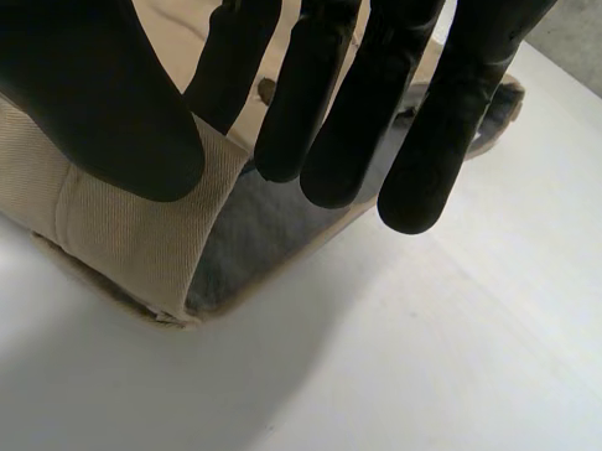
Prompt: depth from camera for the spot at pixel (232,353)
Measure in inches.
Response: About 6.3 in

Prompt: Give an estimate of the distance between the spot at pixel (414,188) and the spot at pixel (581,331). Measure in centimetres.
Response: About 18.8 cm

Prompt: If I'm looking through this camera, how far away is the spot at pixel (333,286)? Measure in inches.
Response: About 7.8 in

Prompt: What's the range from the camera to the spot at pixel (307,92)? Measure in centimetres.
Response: About 13.4 cm

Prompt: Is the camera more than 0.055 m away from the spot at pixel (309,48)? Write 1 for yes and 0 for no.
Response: 1

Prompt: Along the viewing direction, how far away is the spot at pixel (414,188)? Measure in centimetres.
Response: About 11.4 cm

